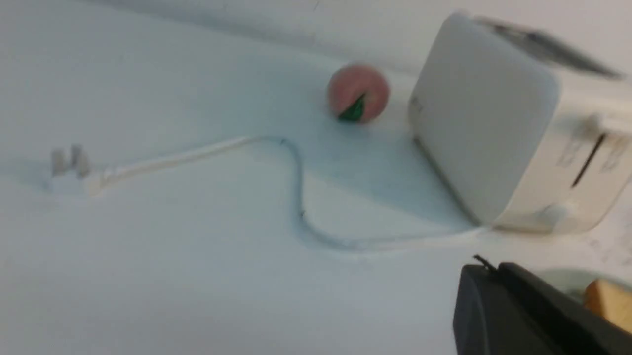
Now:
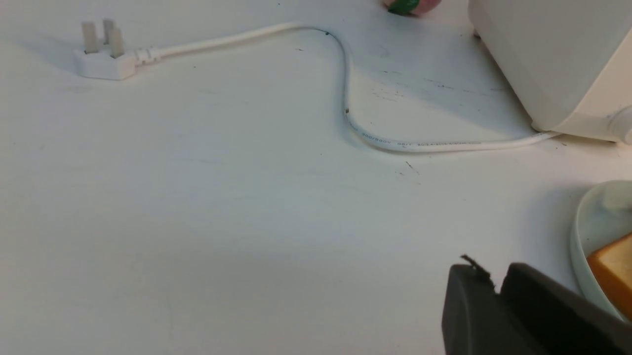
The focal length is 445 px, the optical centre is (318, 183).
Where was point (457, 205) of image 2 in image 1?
[408, 299]
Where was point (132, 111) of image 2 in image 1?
[96, 226]
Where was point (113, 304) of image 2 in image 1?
out of view
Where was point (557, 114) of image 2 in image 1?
[491, 208]
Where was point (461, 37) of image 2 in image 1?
[404, 140]
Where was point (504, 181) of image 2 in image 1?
[450, 273]
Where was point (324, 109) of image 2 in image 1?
[281, 213]
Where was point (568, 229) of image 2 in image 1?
hidden
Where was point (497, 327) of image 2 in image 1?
on the gripper
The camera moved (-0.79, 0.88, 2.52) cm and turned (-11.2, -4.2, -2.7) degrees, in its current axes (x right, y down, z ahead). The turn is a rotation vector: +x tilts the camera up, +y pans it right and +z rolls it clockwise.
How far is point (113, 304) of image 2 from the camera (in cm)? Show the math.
Same point in image 1: out of view, so can't triangulate
Estimated depth ≈ 19.3 cm
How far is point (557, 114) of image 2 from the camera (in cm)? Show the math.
Same point in image 1: (491, 208)
Lens distortion: small
With the camera's turn undone = (491, 208) rotated by (11.2, 4.2, 2.7) degrees = (532, 129)
Shift in x = 532 - 557 = -25 px
Pixels from centre = 532 - 318 = 214 px
Depth = (focal length * move right - pixels from centre * move ahead) / shift = (445 * (-0.79) - 214 * 2.52) / (-25) = (-351.55 - 539.28) / (-25) = -890.83 / (-25) = 35.6 cm
